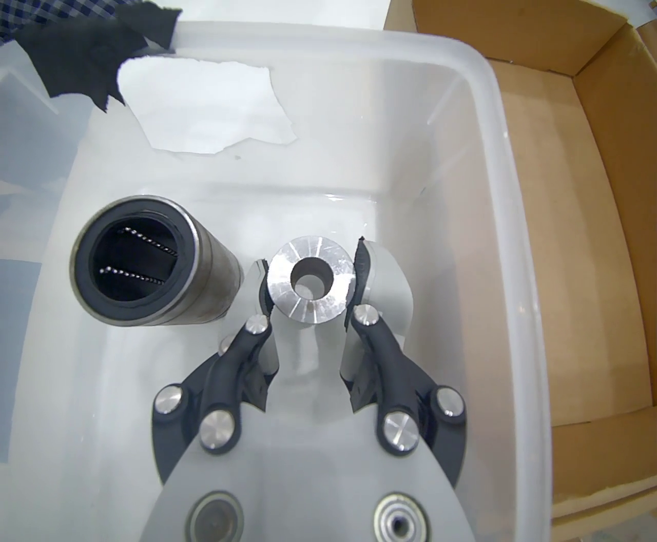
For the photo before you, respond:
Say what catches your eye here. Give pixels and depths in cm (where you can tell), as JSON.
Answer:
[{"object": "cardboard box", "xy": [564, 231], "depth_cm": 17.9}, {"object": "clear bin", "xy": [494, 129]}]

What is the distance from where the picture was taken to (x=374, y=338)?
82 millimetres

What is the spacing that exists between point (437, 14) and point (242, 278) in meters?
0.26

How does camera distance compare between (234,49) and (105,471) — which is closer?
(234,49)

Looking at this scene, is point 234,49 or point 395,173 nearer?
point 234,49

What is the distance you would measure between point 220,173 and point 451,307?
0.507 ft

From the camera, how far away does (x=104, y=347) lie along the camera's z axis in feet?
0.48

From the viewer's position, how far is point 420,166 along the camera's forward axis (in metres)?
0.12

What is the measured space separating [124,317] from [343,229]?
130mm

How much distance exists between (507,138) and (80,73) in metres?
0.17

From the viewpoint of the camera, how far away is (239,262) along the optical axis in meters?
0.16

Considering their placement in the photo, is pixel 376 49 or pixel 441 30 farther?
pixel 441 30

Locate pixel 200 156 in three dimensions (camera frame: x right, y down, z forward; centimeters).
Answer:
(-7.2, -6.3, 14.3)

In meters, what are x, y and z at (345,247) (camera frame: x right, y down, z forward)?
(0.016, -0.010, 0.170)

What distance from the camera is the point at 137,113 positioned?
0.11m

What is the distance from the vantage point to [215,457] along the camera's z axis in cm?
5.2

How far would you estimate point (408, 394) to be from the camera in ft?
0.22

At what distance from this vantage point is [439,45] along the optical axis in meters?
0.08
